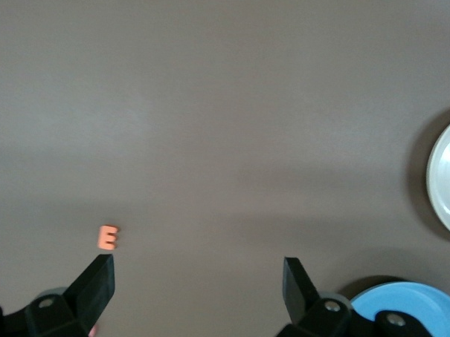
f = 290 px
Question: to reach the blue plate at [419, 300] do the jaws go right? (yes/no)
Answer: yes

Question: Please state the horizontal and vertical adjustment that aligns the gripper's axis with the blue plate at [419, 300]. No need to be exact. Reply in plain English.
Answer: In the gripper's frame, pointing the fingers straight at the blue plate at [419, 300] calls for a shift of 287 mm to the right and 147 mm down.

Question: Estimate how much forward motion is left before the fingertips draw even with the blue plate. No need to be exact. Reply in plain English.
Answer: In the gripper's forward direction, the gap from the tips to the blue plate measures 216 mm.

